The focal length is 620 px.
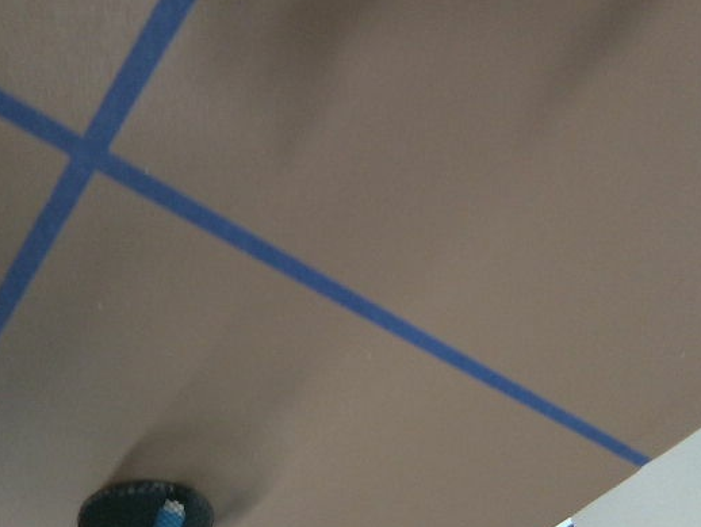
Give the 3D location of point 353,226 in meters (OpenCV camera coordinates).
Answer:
(0.001, -0.016, 0.277)

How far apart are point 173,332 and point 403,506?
0.682ft

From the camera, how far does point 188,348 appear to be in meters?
0.31

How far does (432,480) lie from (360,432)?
7.2cm

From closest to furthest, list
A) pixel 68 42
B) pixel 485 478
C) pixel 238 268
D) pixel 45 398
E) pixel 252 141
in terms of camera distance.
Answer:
pixel 68 42 < pixel 252 141 < pixel 238 268 < pixel 45 398 < pixel 485 478

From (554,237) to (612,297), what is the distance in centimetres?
5.7

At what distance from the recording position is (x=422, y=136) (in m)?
0.26

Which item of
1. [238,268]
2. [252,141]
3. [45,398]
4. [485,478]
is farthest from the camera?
[485,478]

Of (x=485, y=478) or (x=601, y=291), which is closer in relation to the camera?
(x=601, y=291)

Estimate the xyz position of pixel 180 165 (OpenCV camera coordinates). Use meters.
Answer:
(-0.069, -0.039, 0.252)

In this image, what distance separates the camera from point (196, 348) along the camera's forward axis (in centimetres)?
30.8

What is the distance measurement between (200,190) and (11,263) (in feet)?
0.29

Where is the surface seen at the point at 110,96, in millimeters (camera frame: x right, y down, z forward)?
(-90, -62, 233)

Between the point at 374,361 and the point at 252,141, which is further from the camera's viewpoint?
the point at 374,361

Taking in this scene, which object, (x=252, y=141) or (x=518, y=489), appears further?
(x=518, y=489)

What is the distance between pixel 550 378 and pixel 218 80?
0.24 meters

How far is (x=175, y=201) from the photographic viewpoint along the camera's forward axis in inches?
10.25

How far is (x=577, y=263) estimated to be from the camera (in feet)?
1.01

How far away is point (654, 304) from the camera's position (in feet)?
1.09

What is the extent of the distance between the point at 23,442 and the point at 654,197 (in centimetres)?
34.2

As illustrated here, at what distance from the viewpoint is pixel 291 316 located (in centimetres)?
30.3

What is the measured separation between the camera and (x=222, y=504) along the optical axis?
38.6 centimetres

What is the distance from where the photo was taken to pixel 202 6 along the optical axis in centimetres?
21.9
